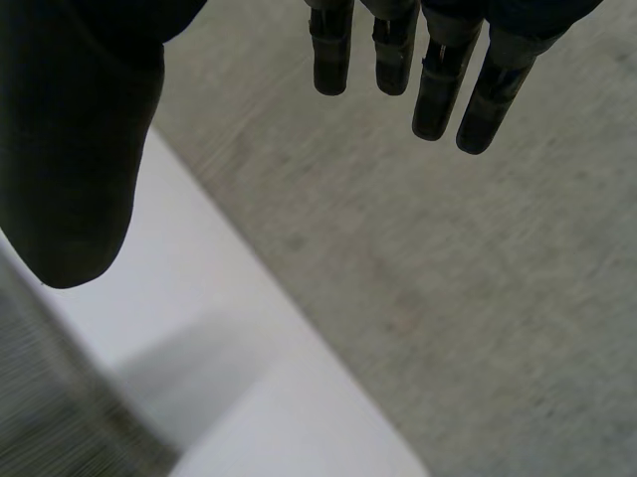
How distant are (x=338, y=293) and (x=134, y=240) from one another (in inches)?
12.43

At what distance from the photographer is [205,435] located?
0.373m

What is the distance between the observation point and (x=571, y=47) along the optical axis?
0.492 m

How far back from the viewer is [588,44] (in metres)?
0.486

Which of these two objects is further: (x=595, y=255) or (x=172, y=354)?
(x=595, y=255)

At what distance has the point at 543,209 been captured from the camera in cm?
52.5

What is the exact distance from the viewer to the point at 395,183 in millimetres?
584

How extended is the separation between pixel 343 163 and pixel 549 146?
28.1cm

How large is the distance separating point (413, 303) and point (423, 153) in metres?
0.225

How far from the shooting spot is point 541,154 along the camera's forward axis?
0.518 meters

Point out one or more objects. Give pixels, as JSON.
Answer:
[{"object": "towel", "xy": [40, 398]}]

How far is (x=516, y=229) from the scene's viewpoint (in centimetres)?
53.9

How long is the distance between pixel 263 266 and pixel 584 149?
0.494 m

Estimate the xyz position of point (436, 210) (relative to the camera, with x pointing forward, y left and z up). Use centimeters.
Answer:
(57.1, -17.7, 3.7)

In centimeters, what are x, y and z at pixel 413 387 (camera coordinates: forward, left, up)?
(61.6, -15.5, -24.0)

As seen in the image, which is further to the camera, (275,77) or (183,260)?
(275,77)

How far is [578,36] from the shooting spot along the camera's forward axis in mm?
489

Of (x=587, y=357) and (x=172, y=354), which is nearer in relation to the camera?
(x=172, y=354)
